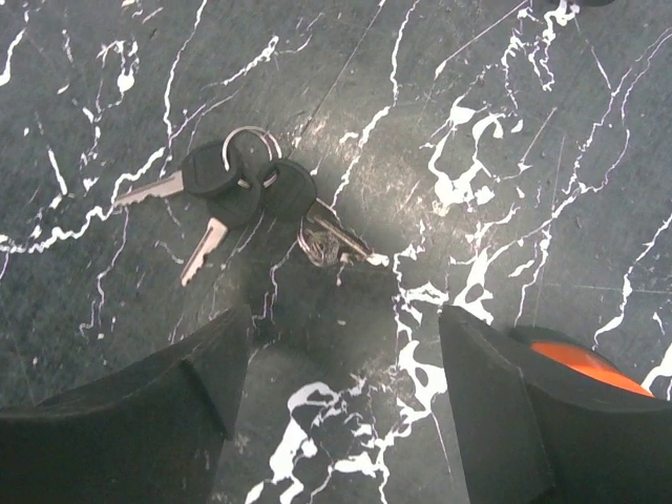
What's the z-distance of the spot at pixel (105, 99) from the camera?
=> 17.7 cm.
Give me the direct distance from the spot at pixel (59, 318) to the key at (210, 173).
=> 8.8 cm.
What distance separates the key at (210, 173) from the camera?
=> 18.0 cm.
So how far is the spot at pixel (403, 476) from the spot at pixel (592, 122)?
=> 17.4 cm.
